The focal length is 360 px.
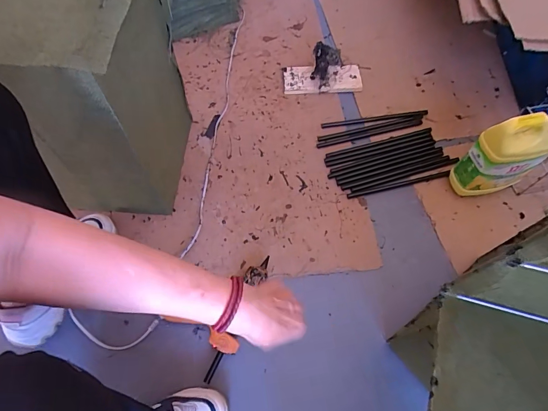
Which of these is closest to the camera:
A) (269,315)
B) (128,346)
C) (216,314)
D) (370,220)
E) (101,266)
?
(101,266)

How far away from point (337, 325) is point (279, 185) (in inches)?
12.48

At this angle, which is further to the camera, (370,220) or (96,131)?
(370,220)

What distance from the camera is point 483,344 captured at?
1.331 ft

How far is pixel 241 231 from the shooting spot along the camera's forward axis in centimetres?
74.3

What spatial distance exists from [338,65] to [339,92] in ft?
0.268

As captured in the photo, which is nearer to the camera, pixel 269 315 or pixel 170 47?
pixel 269 315

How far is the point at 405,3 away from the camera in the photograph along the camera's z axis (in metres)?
1.160

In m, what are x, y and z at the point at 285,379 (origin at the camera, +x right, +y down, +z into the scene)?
(0.020, 0.304, 0.625)

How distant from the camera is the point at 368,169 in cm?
83.2

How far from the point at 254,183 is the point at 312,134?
0.643 feet

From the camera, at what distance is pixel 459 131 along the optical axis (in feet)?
2.872

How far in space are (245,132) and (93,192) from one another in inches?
14.42

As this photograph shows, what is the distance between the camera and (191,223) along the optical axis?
2.473 feet

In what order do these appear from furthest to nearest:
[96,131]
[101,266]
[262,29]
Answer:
[262,29] > [96,131] > [101,266]

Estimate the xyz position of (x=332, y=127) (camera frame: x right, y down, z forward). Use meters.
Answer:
(0.143, -0.190, 0.870)

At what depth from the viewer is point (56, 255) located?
286 millimetres

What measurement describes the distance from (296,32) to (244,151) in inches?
17.14

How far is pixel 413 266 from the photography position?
28.28 inches

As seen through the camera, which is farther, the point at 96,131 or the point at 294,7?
the point at 294,7

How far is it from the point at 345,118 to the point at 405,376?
579 mm

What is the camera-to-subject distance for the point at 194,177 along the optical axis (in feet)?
2.618

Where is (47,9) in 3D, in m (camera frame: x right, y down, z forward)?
(-0.268, -0.232, 0.423)
